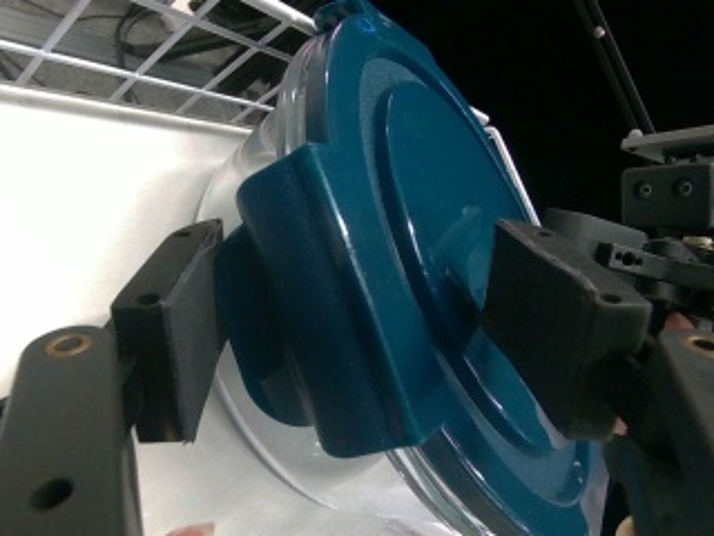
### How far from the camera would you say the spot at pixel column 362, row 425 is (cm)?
Approximately 7.7 centimeters.

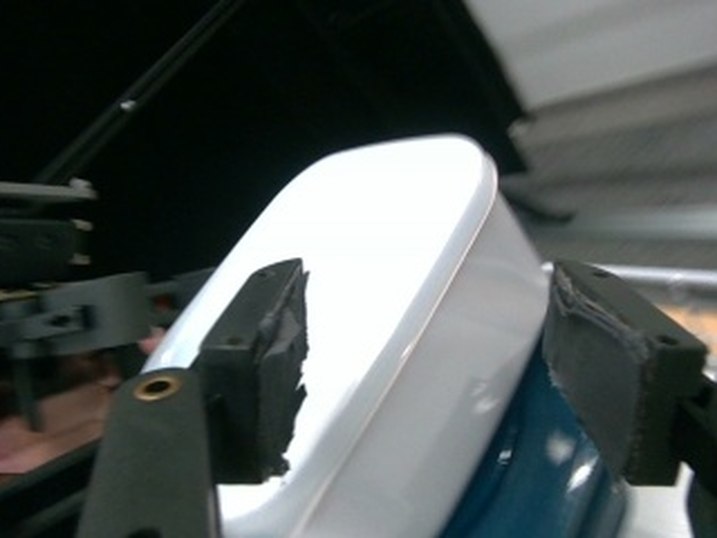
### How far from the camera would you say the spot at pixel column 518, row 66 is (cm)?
Approximately 173.0 centimeters.

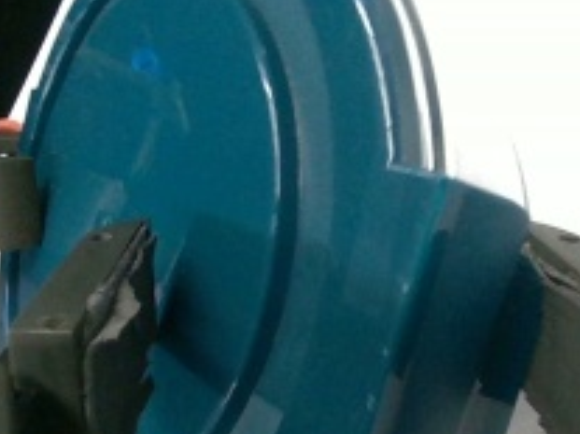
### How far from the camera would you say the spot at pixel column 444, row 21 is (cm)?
Approximately 18.9 centimeters.

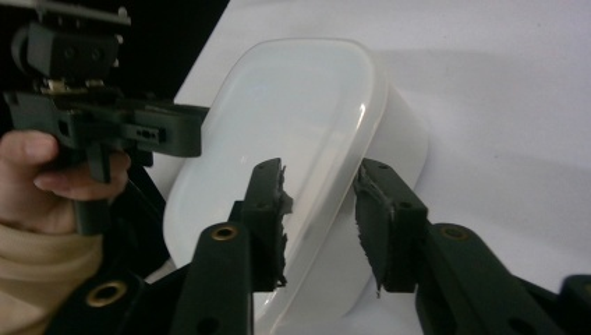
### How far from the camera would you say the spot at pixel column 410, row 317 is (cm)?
Approximately 12.9 centimeters.

